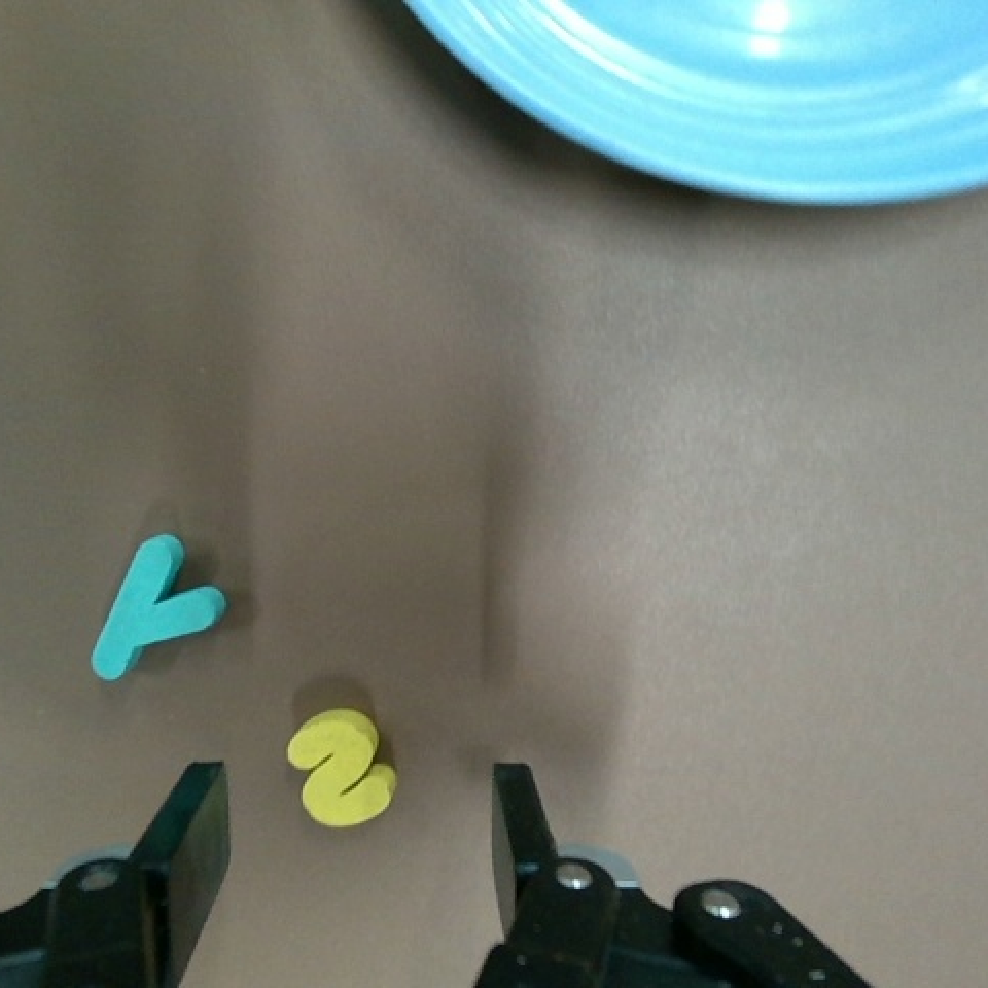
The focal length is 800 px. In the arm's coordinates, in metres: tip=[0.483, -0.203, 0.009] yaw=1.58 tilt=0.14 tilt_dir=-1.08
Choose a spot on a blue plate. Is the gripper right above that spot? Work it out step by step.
Blue plate: at (793, 101)
Going straight down, the gripper lands at: (367, 777)
Gap right in the image ≈ 0.084 m
Gap up in the image ≈ 0.138 m
Image right, in the arm's axes = (cos(yaw), sin(yaw)) = (cos(1.58), sin(1.58)) = (-0.009, 1.000)
Image up, in the arm's axes = (-sin(yaw), cos(yaw)) = (-1.000, -0.009)
Move = gap right * image right + gap up * image up = 0.084 * (-0.009, 1.000) + 0.138 * (-1.000, -0.009) = (-0.139, 0.083) m
Target = tip + move = (0.483, -0.203) + (-0.139, 0.083) = (0.344, -0.120) m
Distance to move = sqrt((-0.139)^2 + 0.083^2) = 0.162 m
Lined up (within 0.02 m)? 0.162 >= 0.02, so no
